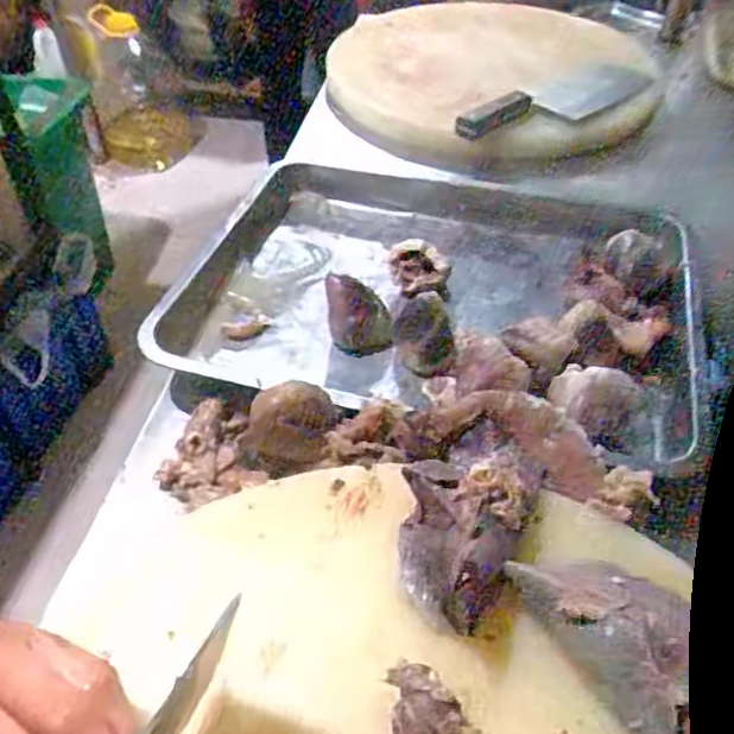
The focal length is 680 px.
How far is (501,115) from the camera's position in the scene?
787 mm

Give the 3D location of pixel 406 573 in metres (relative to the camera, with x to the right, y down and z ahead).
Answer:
(0.022, 0.115, 0.380)

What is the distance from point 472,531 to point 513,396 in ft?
0.399

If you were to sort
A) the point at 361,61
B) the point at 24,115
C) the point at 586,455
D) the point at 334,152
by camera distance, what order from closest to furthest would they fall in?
the point at 586,455
the point at 334,152
the point at 361,61
the point at 24,115

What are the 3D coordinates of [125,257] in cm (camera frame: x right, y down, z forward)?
(-82.2, -37.4, 231.2)

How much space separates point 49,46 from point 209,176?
0.582 m

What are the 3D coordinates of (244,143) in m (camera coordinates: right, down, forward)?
(-0.397, -0.722, 2.194)

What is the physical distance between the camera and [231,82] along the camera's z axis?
2.138m

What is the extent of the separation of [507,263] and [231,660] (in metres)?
0.466

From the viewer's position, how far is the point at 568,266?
0.657 m

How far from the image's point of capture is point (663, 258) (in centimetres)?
62.1

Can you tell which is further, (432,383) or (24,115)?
(24,115)

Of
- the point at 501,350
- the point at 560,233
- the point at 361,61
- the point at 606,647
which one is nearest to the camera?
the point at 606,647

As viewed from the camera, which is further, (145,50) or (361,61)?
(145,50)

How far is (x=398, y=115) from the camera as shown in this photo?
2.763 ft

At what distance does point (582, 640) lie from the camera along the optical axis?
1.079 ft

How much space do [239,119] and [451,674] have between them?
2.092 m

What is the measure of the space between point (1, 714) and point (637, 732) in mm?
275

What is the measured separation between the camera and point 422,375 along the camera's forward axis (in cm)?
56.7

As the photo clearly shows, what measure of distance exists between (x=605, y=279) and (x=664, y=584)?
323 mm

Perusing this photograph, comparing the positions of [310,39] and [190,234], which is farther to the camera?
[190,234]

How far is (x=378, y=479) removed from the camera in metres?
0.427

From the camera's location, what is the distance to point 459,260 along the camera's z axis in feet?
2.299
